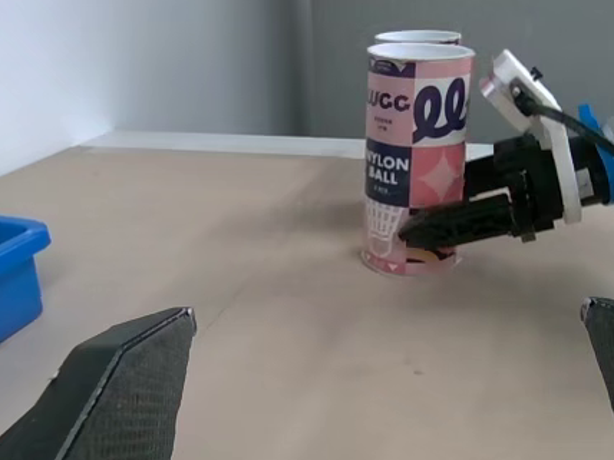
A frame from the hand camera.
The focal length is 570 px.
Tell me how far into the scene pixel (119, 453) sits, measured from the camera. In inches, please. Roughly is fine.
About 3 inches.

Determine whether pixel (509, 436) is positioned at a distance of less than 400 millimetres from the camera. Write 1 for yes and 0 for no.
1

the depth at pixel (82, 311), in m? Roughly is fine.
About 0.39 metres.

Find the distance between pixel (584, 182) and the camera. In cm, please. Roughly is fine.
About 35 centimetres.

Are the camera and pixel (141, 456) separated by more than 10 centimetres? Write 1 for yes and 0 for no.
0

